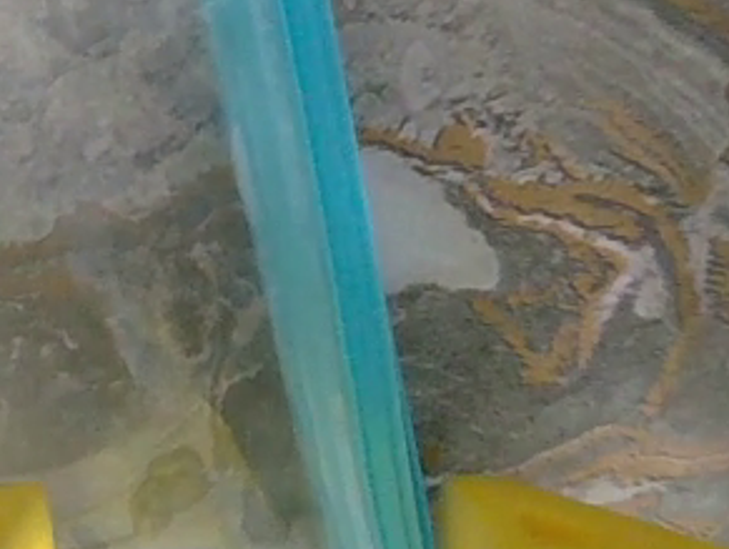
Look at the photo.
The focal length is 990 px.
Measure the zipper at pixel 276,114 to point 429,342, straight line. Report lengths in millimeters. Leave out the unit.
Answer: 29
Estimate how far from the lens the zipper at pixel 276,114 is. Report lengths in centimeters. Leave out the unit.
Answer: 9.5
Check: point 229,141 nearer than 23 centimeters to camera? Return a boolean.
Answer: True
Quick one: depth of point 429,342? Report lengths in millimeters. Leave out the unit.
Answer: 105
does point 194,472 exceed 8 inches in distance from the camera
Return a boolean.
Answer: False
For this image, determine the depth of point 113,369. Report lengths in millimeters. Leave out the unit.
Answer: 100
